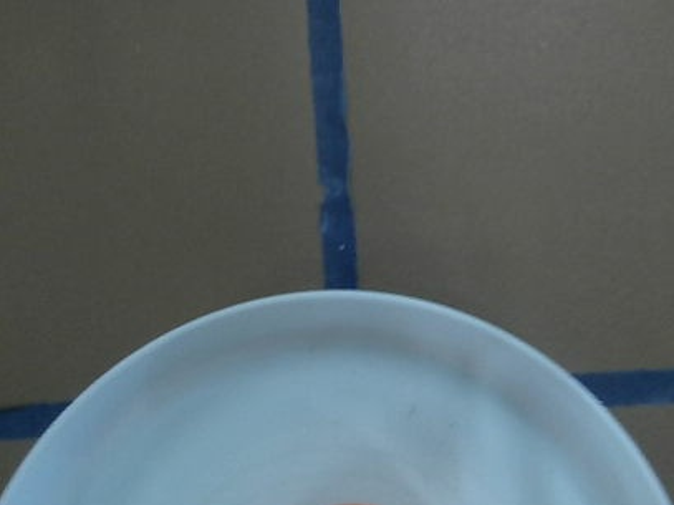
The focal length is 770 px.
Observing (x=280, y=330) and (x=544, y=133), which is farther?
(x=544, y=133)

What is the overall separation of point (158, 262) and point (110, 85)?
55mm

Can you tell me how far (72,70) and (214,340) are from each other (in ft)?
0.307

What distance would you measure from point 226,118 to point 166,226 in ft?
0.120

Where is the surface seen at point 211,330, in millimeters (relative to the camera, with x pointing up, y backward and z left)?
(-21, -204, 33)

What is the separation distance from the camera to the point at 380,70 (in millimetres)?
230

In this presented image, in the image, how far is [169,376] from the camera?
206 mm

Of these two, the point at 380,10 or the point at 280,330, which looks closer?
the point at 280,330

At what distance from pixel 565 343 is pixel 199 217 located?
0.112m

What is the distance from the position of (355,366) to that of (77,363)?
79 mm

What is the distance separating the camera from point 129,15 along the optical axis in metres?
0.230

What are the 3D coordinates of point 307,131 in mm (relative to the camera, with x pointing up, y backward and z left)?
(36, -227, 9)

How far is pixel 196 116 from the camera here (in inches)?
8.95

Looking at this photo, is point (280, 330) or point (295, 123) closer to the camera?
point (280, 330)

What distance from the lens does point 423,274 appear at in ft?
0.732

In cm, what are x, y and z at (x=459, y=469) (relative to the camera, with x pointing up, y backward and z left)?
(-6.0, -21.2, -3.4)

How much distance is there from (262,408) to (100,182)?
0.081m

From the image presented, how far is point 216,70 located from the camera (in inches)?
9.01

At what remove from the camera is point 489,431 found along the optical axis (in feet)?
0.692

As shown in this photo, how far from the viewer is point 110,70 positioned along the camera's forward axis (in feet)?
0.749

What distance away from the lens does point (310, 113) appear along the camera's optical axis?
0.748ft
